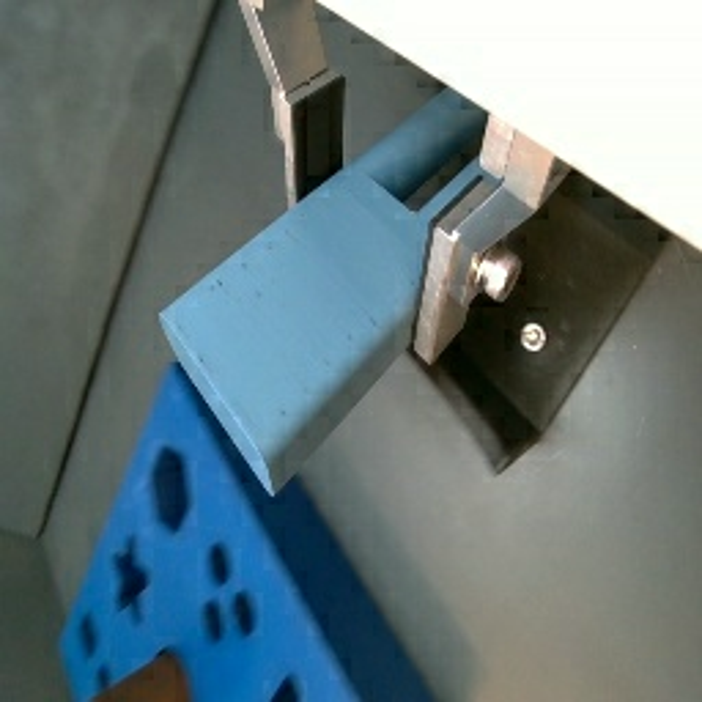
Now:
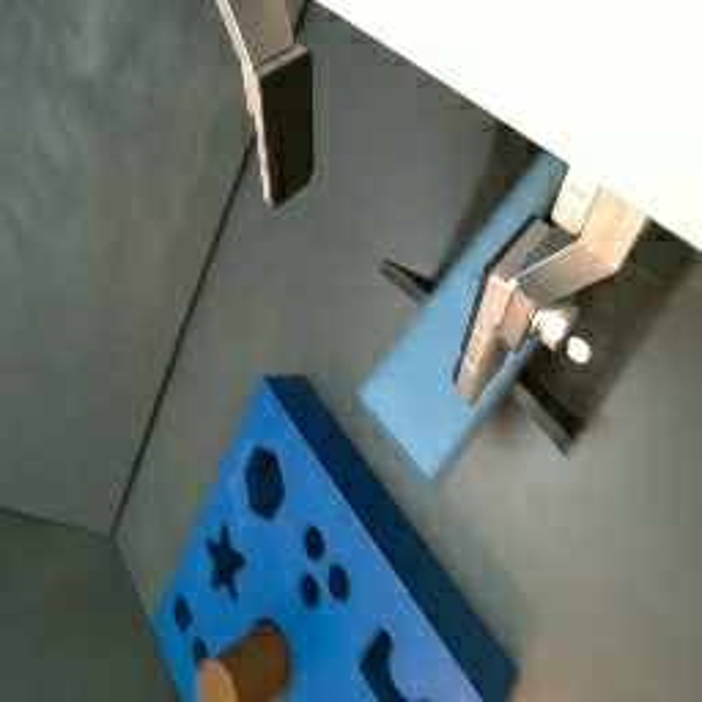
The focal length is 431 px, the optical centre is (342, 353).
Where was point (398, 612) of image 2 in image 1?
[308, 657]
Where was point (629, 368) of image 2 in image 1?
[597, 363]
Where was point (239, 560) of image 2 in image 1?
[144, 578]
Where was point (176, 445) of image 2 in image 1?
[104, 440]
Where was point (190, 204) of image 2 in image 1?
[114, 166]
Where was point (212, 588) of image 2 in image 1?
[117, 608]
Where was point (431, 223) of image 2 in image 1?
hidden
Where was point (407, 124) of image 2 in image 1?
[346, 68]
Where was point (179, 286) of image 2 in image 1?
[105, 260]
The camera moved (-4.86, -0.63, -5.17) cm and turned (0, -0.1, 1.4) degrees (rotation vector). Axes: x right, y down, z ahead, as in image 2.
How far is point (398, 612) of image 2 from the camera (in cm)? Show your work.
Same point in image 1: (308, 657)
Lens distortion: small, but non-square pixels can throw off triangulation
Depth ≈ 26.5 cm
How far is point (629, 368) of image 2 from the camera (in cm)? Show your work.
Same point in image 1: (597, 363)
Lens distortion: small
With the camera's turn undone = (597, 363) rotated by (0, 0.1, -1.4) degrees = (598, 357)
Parallax in x = 598 − 629 = -31 px
Pixels from centre = 598 − 342 = 256 px
Depth = (focal length × move right − pixels from centre × move ahead) / parallax = (431 × (-4.86) − 256 × (-5.17)) / (-31) = (-2094.66 − (-1323.52)) / (-31) = -771.14 / (-31) = 24.9 cm
